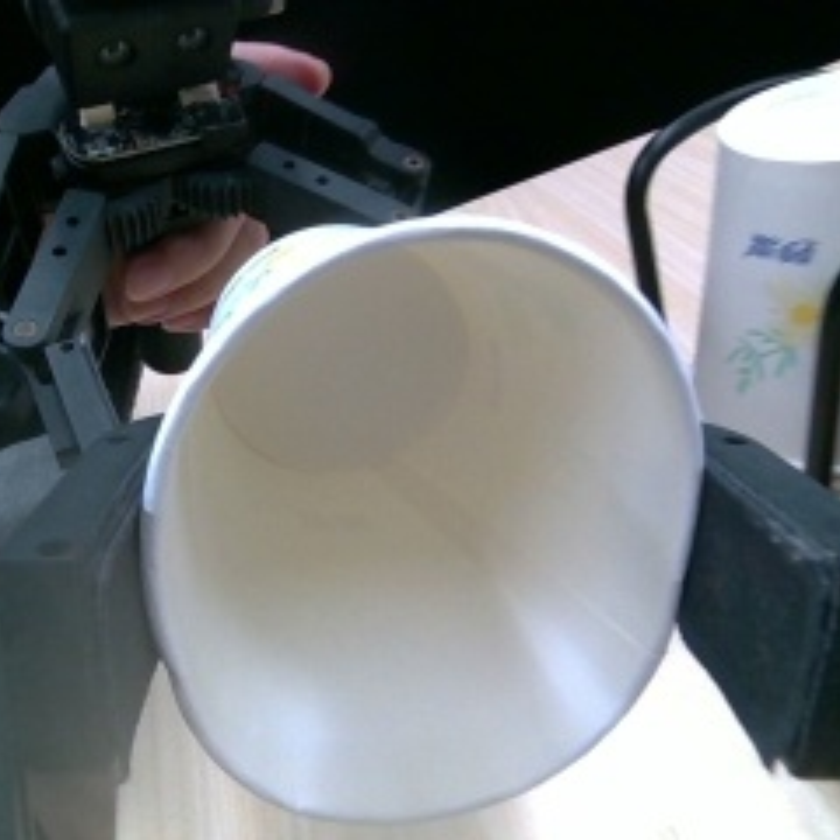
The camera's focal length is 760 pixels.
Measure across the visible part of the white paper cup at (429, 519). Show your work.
Actual size ≈ 6.3 cm
Endpoints: (145, 519), (691, 519)
Size in the image = 691 - 145 = 546 px
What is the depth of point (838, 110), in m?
0.17
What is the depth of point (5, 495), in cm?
161.1
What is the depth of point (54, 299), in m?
0.17
